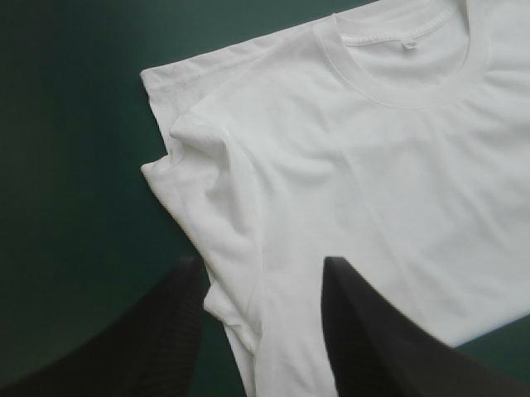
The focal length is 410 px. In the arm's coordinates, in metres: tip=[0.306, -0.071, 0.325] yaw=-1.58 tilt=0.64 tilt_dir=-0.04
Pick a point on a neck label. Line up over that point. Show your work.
Neck label: at (406, 46)
Where the gripper would land: (259, 290)
Gap right in the image ≈ 0.152 m
Gap up in the image ≈ 0.231 m
Image right, in the arm's axes = (cos(yaw), sin(yaw)) = (cos(-1.58), sin(-1.58)) = (-0.009, -1.000)
Image up, in the arm's axes = (-sin(yaw), cos(yaw)) = (1.000, -0.009)
Move = gap right · image right + gap up · image up = 0.152 · (-0.009, -1.000) + 0.231 · (1.000, -0.009) = (0.230, -0.154) m
New position = tip + move = (0.306, -0.071) + (0.230, -0.154) = (0.536, -0.225) m
Length of the move = √(0.230² + (-0.154)²) = 0.277 m
Lined up already (within 0.02 m)? 0.277 ≥ 0.02, so no
